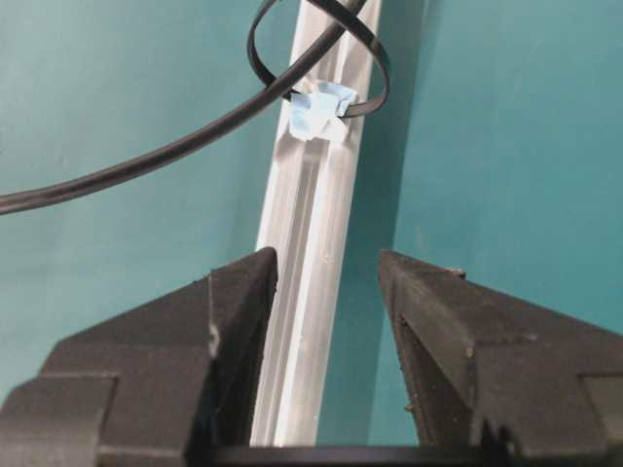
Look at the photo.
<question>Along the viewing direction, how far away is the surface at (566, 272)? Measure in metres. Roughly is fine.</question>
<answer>approx. 0.24 m</answer>
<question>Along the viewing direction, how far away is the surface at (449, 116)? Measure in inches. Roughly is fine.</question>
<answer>approx. 10 in</answer>
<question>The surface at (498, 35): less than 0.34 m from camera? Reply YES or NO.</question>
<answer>YES</answer>
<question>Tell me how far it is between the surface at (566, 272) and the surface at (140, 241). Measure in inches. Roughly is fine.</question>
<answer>approx. 6 in</answer>
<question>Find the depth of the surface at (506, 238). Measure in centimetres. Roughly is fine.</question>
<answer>approx. 25 cm</answer>
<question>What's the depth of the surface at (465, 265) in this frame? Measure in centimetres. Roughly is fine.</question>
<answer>approx. 24 cm</answer>
